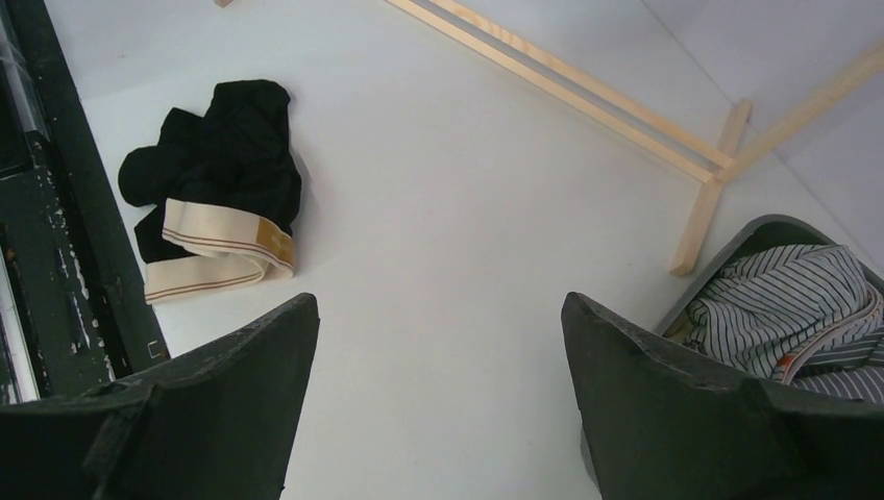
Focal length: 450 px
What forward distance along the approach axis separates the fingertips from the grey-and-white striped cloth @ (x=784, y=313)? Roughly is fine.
It's 11cm.
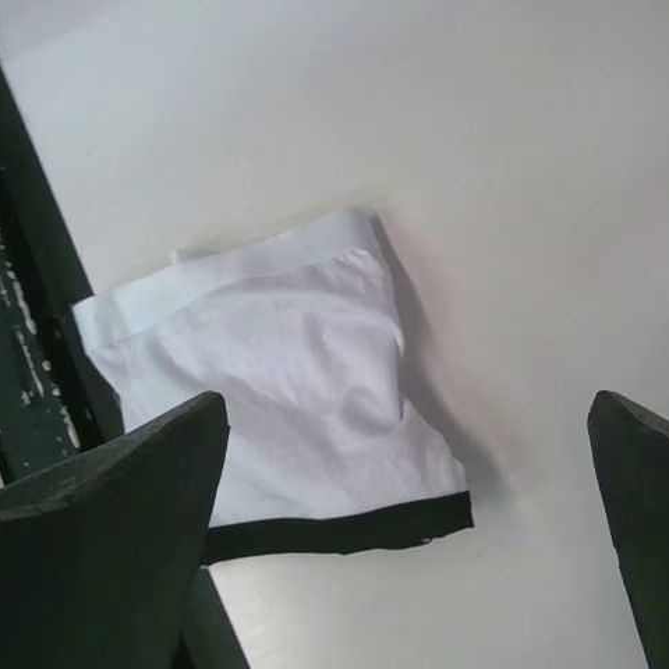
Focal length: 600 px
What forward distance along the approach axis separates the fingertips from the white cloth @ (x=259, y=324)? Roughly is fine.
It's 14cm.
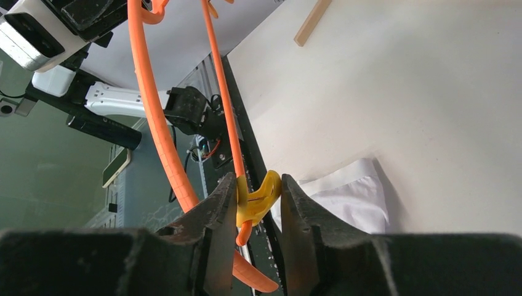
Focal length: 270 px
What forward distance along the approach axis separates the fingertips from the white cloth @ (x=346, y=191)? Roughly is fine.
It's 10cm.
